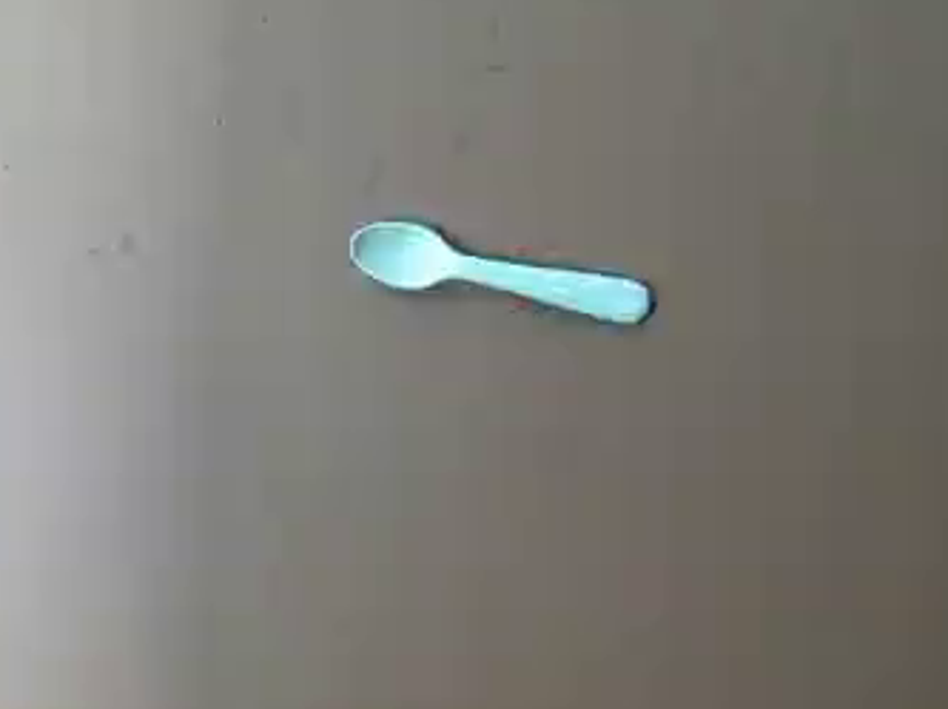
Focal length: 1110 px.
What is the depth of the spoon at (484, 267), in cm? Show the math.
True size ≈ 15.9 cm
Edge pixels: (350, 247), (651, 294)
Size in pixels = √((651 − 350)² + (294 − 247)²) = 305 px
Distance from the camera = focal length × true size ÷ size in pixels = 1110 × 15.9 ÷ 305 = 57.9 cm
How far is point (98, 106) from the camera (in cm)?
57.2
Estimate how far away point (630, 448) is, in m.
0.59
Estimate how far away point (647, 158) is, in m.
0.57
